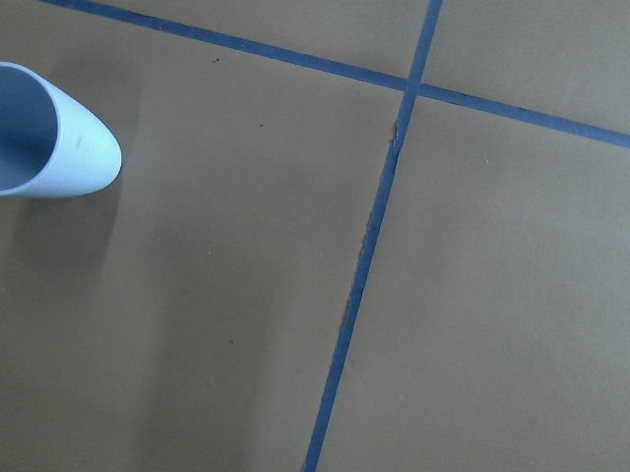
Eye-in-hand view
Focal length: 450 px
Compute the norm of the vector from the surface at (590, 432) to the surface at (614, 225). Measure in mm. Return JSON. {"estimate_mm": 163}
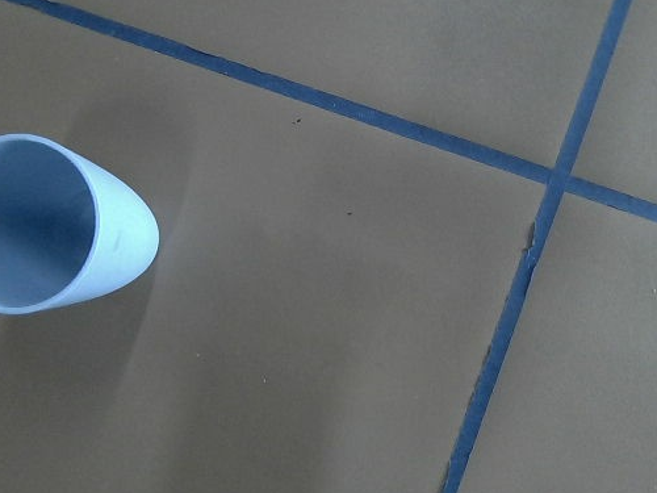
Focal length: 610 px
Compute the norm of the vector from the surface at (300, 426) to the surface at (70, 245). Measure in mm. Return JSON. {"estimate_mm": 173}
